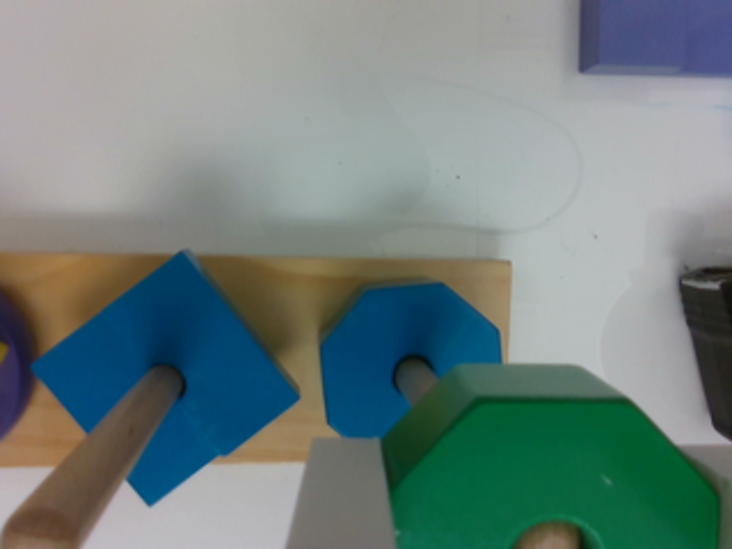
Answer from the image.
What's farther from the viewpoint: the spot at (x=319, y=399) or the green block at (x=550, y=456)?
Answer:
spot at (x=319, y=399)
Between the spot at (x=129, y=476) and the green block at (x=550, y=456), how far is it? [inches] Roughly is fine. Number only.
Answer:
8
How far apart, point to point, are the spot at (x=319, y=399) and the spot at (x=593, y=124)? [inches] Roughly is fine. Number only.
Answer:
7
